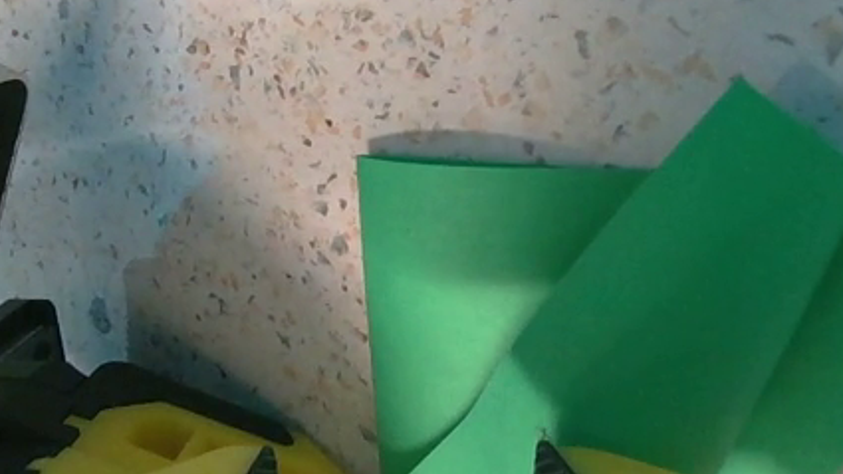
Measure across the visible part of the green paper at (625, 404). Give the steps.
Actual size ≈ 2.8 cm
Edge pixels: (528, 326), (711, 472)
Size in the image = √((711 − 528)² + (472 − 326)²) = 234 px
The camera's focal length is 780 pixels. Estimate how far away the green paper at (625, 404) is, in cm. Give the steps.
Distance = focal length × actual size / size in the image = 780 × 2.8 / 234 = 9.3 cm
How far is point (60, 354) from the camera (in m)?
0.178
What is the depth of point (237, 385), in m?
0.159
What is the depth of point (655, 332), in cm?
9.1
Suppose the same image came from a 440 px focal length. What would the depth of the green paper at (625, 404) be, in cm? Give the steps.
Distance = focal length × actual size / size in the image = 440 × 2.8 / 234 = 5.3 cm
